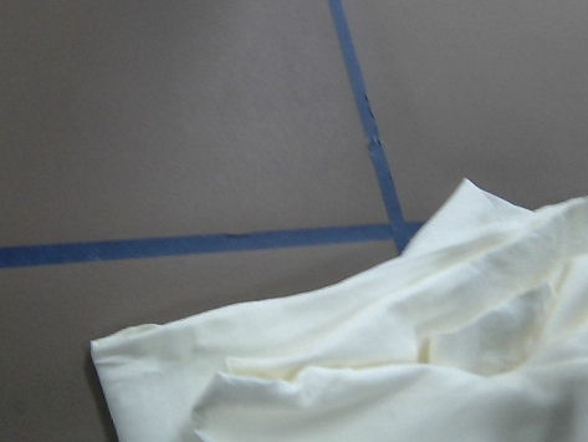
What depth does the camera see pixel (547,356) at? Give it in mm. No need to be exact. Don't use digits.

Three hundred five millimetres

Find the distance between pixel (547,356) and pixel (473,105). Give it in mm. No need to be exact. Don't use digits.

One hundred seventy millimetres

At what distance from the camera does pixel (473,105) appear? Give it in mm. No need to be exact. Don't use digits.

Three hundred ninety millimetres

